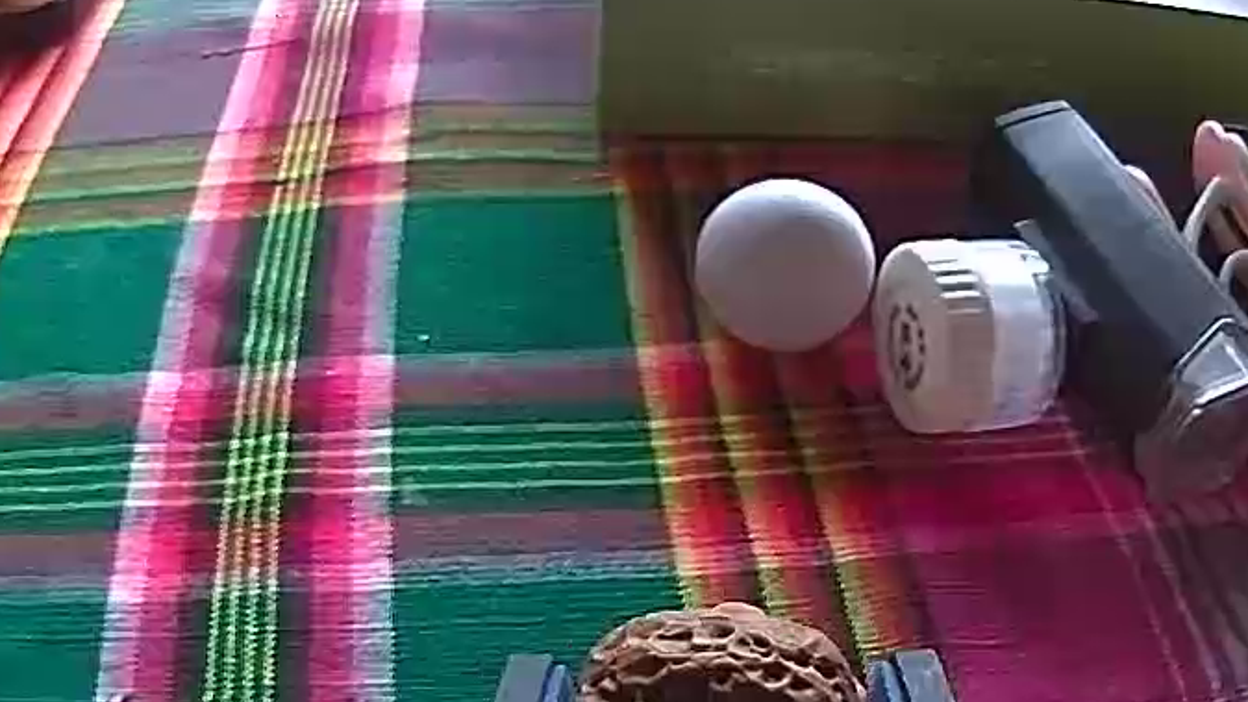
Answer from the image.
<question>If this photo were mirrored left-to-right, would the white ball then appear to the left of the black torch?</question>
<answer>No</answer>
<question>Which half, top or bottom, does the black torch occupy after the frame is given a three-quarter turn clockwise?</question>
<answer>Top</answer>
